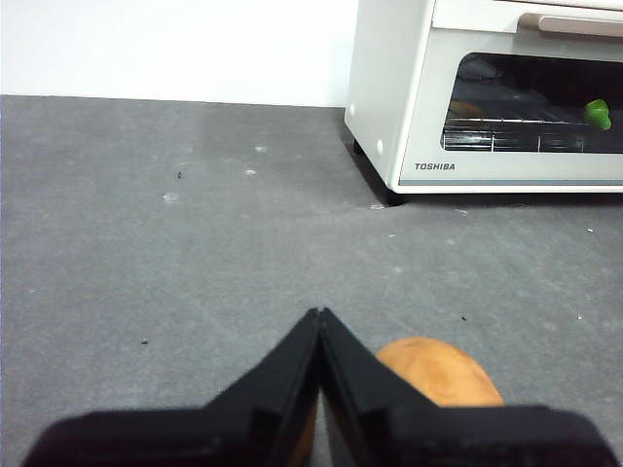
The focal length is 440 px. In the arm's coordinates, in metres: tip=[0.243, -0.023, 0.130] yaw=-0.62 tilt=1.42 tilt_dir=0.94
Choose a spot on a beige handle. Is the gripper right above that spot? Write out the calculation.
Beige handle: at (548, 23)
Going straight down, the gripper lands: below the picture
Offset right in the picture ≈ 0.172 m
Offset up in the picture ≈ 0.291 m
Picture right, in the arm's axes = (cos(yaw), sin(yaw)) = (cos(-0.62), sin(-0.62)) = (0.814, -0.581)
Picture up, in the arm's axes = (-sin(yaw), cos(yaw)) = (0.581, 0.814)
Move = offset right × picture right + offset up × picture up = 0.172 × (0.814, -0.581) + 0.291 × (0.581, 0.814) = (0.309, 0.137) m
Goal = tip + move = (0.243, -0.023) + (0.309, 0.137) = (0.552, 0.114) m
Length of the move = √(0.309² + 0.137²) = 0.338 m
Lined up (within 0.02 m)? 0.338 ≥ 0.02, so no
